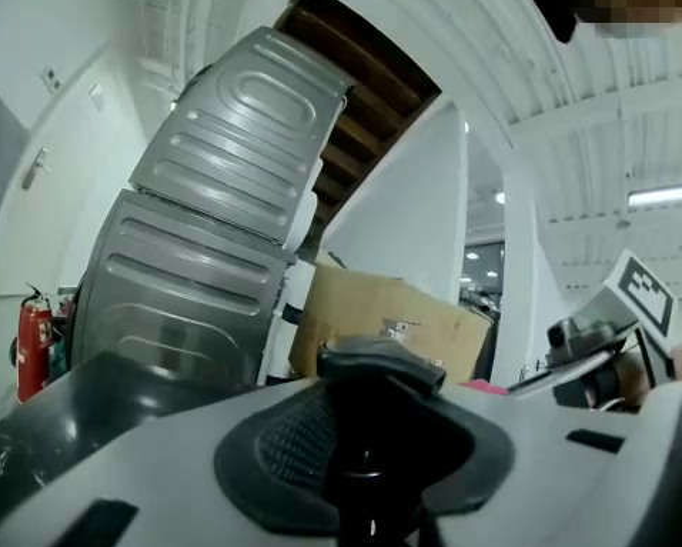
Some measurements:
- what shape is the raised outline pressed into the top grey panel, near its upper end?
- It's a rounded oval, like a stretched ring.
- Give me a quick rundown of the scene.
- Indoor space with white walls and a white ribbed ceiling, seen through a wide-angle lens with gripper hardware in the foreground. Two stacked appliances with grey ribbed side panels stand on the left, with a cardboard box next to them and a dark wooden staircase above. There's a door at far left, and a white device with a black and white square marker on the right.
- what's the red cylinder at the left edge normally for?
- Putting out fires.
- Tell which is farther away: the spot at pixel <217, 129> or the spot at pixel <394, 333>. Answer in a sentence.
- Of the pair the spot at pixel <217, 129> and the spot at pixel <394, 333>, the one farther out is the spot at pixel <217, 129>.
